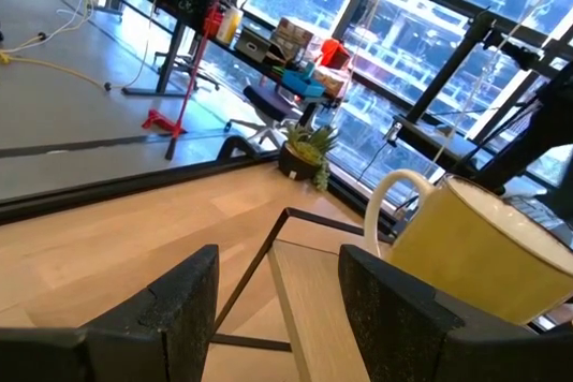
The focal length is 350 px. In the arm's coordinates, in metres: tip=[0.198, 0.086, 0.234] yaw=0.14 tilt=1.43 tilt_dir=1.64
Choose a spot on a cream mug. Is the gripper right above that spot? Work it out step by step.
Cream mug: pixel (489, 241)
Where the gripper would land: below the picture
Offset right in the picture: about 0.125 m
Offset up in the picture: about 0.061 m
Picture right, in the arm's axes = (cos(yaw), sin(yaw)) = (cos(0.14), sin(0.14)) = (0.990, 0.140)
Picture up, in the arm's axes = (-sin(yaw), cos(yaw)) = (-0.140, 0.990)
Move = offset right * picture right + offset up * picture up = 0.125 * (0.990, 0.140) + 0.061 * (-0.140, 0.990) = (0.115, 0.078) m
New position = tip + move = (0.198, 0.086) + (0.115, 0.078) = (0.313, 0.164) m
Length of the move = sqrt(0.115^2 + 0.078^2) = 0.139 m
Lined up (within 0.02 m)? 0.139 >= 0.02, so no
